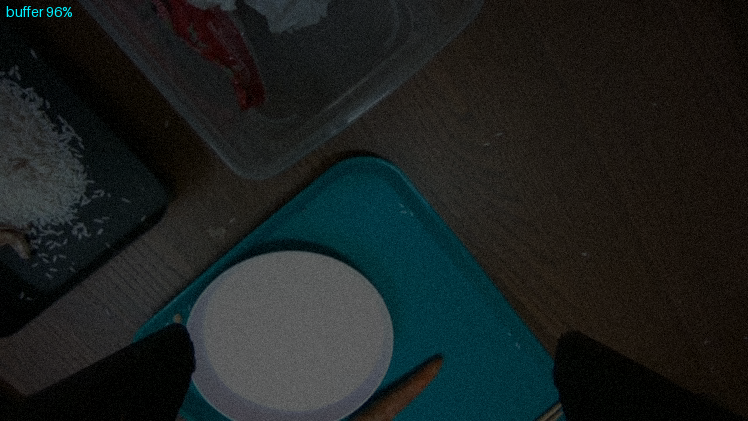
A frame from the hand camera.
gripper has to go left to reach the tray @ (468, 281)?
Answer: no
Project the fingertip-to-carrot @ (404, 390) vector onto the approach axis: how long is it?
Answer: about 19.3 centimetres
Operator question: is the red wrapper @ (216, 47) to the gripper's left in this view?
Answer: yes
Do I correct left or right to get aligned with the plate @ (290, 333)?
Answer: left
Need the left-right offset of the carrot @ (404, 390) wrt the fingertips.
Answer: right by 3.0 centimetres
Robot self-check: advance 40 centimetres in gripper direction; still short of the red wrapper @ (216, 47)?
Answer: no
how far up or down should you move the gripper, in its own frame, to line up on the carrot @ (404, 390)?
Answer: down by 25.7 centimetres
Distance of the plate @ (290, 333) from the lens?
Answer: about 35.6 centimetres
